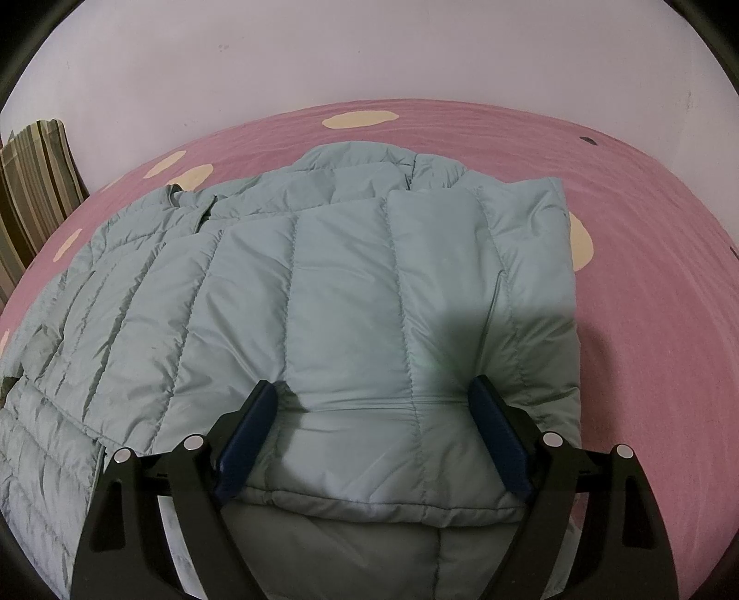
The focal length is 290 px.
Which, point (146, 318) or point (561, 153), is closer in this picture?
point (146, 318)

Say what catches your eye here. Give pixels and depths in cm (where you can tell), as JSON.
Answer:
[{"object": "plain pale wall", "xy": [370, 46]}, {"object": "pink bedspread", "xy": [646, 278]}, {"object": "pale blue-grey quilted jacket", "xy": [346, 257], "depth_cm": 13.3}]

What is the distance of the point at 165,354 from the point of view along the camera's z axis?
11.4 centimetres

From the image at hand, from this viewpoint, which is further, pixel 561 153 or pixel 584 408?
pixel 561 153

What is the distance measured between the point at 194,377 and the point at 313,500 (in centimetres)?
7.5

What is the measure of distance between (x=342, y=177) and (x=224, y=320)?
0.135 m

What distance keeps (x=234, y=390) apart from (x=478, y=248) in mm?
125

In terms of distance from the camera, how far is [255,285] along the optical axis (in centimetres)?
13.0

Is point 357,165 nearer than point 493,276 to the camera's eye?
No

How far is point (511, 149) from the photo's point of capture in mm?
257

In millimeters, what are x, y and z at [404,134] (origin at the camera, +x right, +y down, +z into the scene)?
(41, -201, 285)

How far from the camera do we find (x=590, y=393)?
100 millimetres

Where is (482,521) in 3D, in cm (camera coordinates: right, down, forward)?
(3.6, 6.9, 6.6)

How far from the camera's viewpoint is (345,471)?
8.2 cm

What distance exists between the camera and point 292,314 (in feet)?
0.398

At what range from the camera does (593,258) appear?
0.147 m

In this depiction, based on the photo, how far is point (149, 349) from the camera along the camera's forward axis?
116mm

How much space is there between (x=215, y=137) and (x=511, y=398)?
0.634 meters
